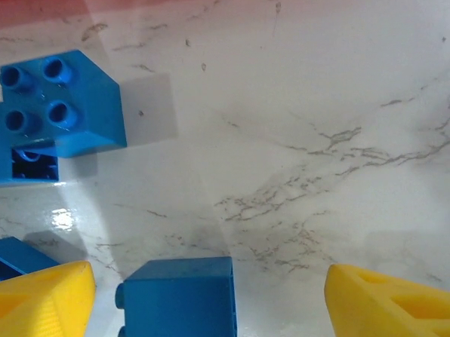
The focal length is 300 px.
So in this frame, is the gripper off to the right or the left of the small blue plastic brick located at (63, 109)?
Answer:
right
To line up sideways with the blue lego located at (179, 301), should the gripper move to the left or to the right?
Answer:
left
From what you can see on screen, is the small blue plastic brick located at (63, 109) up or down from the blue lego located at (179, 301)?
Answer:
up
